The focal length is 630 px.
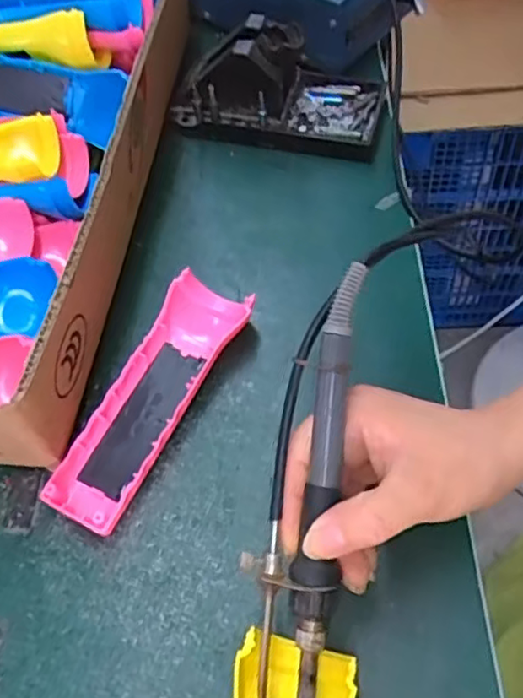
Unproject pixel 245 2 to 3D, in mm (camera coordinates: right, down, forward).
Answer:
(-13, -290, 515)

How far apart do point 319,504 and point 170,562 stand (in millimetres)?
106

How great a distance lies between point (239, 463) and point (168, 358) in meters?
0.076

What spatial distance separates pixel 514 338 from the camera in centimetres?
119.9

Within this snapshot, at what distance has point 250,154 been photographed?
0.475 meters

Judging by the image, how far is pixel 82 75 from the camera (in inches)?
16.15

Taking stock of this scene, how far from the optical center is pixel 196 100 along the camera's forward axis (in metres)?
0.463

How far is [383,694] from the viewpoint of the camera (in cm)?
29.2

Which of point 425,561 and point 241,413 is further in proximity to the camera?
point 241,413

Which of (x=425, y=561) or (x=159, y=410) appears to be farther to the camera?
(x=159, y=410)

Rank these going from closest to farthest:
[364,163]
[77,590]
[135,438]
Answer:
[77,590] < [135,438] < [364,163]

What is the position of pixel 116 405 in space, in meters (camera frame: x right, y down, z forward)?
(-0.081, 0.031, 0.357)

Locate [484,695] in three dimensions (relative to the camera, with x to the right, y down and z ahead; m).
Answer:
(0.099, 0.154, 0.287)

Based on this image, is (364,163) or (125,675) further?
(364,163)

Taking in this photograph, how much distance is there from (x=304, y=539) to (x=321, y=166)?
297 mm

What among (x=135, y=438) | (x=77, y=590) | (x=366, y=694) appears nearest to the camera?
(x=366, y=694)

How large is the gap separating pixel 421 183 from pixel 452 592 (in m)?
0.729

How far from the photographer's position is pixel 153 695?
29.6cm

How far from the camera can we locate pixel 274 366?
38.0 cm

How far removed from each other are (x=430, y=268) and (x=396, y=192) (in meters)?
0.685

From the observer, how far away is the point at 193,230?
1.442 feet

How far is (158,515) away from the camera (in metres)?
0.338

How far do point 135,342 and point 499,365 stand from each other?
39.40 inches
